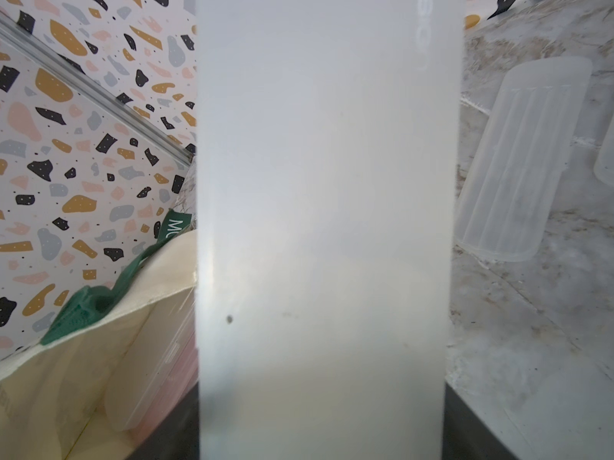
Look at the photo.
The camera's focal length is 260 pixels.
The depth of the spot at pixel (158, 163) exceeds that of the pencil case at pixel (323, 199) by 71.7 cm.
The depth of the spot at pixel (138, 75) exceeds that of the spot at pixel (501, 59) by 29.4 cm.
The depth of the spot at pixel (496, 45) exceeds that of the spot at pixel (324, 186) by 26.7 cm.
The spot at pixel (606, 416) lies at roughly 16.4 cm from the camera.
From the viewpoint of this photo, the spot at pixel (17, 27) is 55.7 cm away.
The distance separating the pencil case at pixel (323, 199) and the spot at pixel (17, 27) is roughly 86.1 cm.
